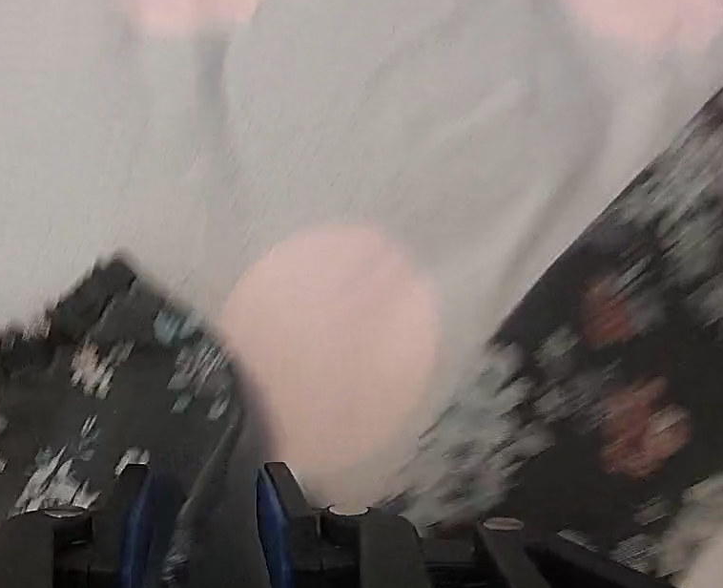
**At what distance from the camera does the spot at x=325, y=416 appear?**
205 millimetres

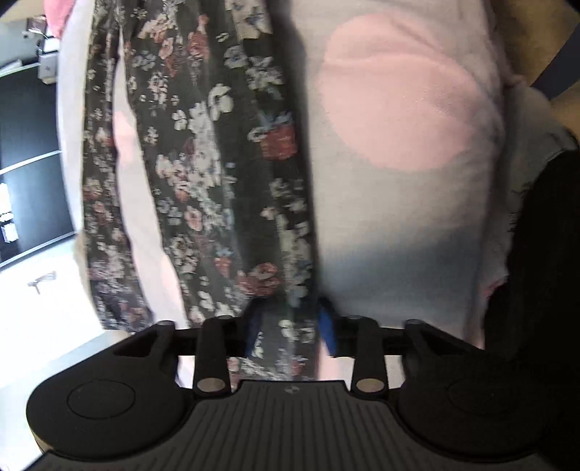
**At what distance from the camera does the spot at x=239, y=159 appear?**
122 millimetres

